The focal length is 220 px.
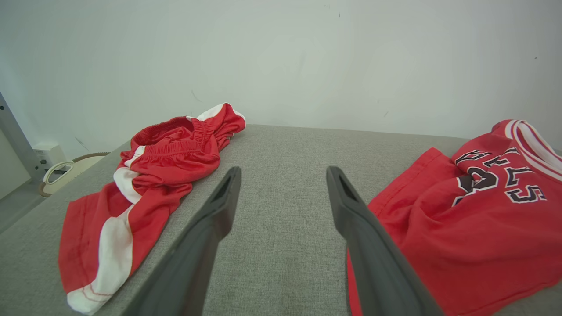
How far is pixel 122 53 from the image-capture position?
577 millimetres

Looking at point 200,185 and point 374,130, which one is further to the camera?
point 374,130

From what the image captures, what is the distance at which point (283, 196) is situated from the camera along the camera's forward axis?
0.260 m

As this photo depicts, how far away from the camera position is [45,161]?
68.4cm

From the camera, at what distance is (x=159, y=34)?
0.553 meters

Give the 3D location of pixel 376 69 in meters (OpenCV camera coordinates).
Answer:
(0.259, -0.220, 0.566)

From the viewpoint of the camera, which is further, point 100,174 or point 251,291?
point 100,174

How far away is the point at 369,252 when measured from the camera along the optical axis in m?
0.064

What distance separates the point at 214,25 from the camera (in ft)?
1.775

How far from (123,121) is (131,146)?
446mm

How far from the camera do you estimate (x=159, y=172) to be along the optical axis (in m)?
0.244

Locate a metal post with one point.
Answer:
(15, 136)

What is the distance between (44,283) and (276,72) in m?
0.563

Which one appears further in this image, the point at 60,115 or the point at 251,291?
the point at 60,115

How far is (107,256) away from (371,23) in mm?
649

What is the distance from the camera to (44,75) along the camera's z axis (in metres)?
0.607

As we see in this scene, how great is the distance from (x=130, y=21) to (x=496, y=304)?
2.705ft

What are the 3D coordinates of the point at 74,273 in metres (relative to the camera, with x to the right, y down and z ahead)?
(-0.174, 0.104, 0.173)
